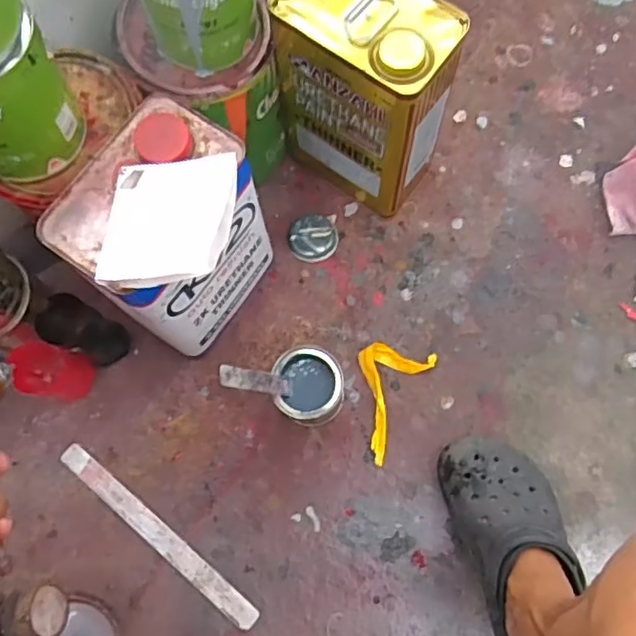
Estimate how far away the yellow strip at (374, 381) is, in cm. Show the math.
Edge pixels: (434, 353), (374, 466)
Actual size ≈ 14.7 cm
Size in pixels = √((434 - 374)² + (466 - 353)²) = 128 px
Focal length ≈ 600 px
Depth = focal length · actual size / size in pixels = 600 · 14.7 / 128 = 68.9 cm
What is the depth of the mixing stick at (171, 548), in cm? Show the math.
Edge pixels: (67, 449), (254, 625)
Actual size ≈ 28.5 cm
Size in pixels = √((254 - 67)² + (625 - 449)²) = 257 px
Depth = focal length · actual size / size in pixels = 600 · 28.5 / 257 = 66.5 cm
